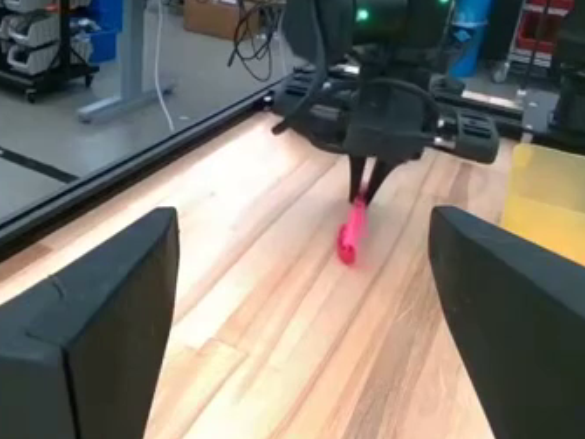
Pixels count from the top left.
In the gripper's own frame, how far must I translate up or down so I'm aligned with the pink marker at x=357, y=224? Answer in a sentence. Move the gripper 16.8 cm down.
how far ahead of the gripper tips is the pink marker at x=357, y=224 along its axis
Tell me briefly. The pink marker at x=357, y=224: 31.4 cm.
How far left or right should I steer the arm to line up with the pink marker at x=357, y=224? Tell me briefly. Close to 7.0 cm right.
